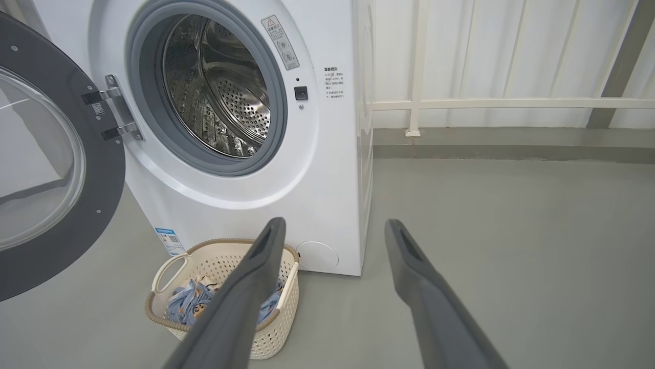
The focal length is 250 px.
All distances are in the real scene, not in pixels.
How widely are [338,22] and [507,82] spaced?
1.042 m

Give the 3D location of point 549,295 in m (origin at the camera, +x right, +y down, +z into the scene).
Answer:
(0.490, 0.248, 0.528)

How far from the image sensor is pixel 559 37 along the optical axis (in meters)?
0.943

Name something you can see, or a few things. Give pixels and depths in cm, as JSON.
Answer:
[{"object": "basket", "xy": [204, 262], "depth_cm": 60.8}, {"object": "white railing", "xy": [511, 103], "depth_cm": 107.5}]

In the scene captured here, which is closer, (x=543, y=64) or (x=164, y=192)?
(x=164, y=192)

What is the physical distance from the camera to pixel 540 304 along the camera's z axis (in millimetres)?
514

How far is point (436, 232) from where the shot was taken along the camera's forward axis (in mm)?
741

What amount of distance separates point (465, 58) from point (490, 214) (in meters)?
0.686

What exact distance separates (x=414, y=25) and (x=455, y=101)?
368 millimetres

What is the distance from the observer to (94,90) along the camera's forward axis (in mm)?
458

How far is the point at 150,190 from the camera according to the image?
0.613m

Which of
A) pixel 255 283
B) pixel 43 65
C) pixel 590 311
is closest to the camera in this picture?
pixel 255 283

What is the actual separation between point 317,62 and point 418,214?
61.2cm

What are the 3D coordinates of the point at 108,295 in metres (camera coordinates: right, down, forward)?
(-0.566, 0.302, 0.648)

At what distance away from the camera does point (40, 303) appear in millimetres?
637

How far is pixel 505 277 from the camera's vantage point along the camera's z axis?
0.583m

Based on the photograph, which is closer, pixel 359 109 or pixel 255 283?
pixel 255 283

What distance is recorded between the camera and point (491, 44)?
1.021 meters
